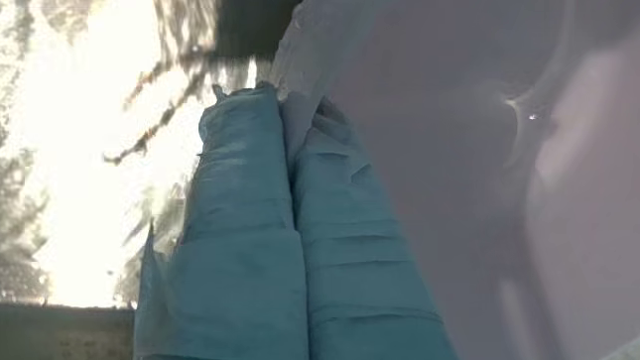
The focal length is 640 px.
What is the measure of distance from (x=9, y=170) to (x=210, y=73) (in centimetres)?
14.0

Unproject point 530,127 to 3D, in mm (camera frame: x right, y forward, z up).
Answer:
(64, 210, 17)

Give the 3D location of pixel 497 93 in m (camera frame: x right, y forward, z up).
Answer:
(0.052, 0.203, 0.026)

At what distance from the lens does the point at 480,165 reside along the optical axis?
0.21 metres

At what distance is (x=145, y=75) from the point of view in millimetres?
383

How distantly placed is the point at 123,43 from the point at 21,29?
2.45 inches

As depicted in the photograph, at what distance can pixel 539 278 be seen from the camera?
0.690 feet

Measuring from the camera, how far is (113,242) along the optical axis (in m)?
0.40

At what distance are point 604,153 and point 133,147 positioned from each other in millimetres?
272

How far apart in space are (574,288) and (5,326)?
33.0 centimetres

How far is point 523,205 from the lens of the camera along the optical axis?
0.21m

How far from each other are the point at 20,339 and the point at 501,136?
310mm

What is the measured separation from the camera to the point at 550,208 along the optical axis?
0.699 feet

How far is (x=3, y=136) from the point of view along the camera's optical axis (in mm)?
372

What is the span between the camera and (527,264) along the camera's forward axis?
212mm

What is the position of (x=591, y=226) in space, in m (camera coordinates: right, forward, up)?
(0.080, 0.208, -0.013)

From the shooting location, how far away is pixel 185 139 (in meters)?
0.40
